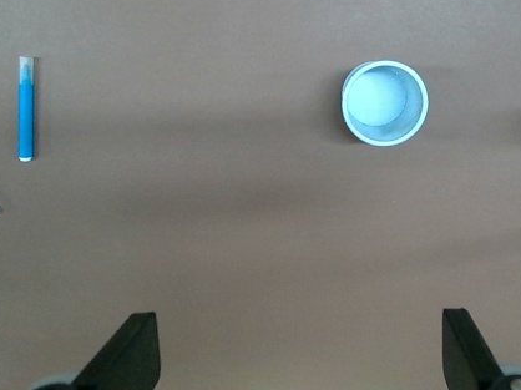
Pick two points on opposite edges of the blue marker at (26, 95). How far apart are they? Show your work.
Physical span ≈ 13.0 cm
Edges: (25, 161), (27, 56)
Apparent span = √((27 - 25)² + (161 - 56)²) = 105 px
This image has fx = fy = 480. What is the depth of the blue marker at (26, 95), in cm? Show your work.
Depth = focal length × physical span / apparent span = 480 × 13.0 / 105 = 59.4 cm
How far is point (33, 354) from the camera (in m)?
0.670
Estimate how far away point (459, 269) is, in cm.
64.1
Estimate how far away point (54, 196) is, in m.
0.625
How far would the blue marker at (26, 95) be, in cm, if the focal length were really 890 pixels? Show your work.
Depth = focal length × physical span / apparent span = 890 × 13.0 / 105 = 110.2 cm
